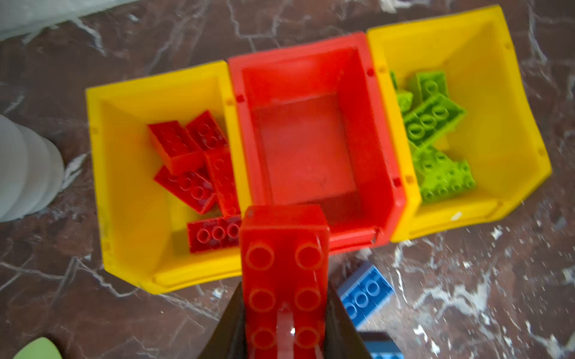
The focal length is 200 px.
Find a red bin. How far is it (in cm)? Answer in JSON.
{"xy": [310, 148], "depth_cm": 24.2}
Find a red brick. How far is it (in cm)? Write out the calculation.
Position in the image: (285, 237)
Endpoints: (242, 281), (327, 281)
Apparent span = 327 - 242 = 85 px
Real span ≈ 3.0 cm
Depth = focal length · real span / apparent span = 200 · 3.0 / 85 = 7.1 cm
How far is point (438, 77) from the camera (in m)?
0.230
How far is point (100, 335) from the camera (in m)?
0.227
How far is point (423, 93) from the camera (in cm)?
23.1
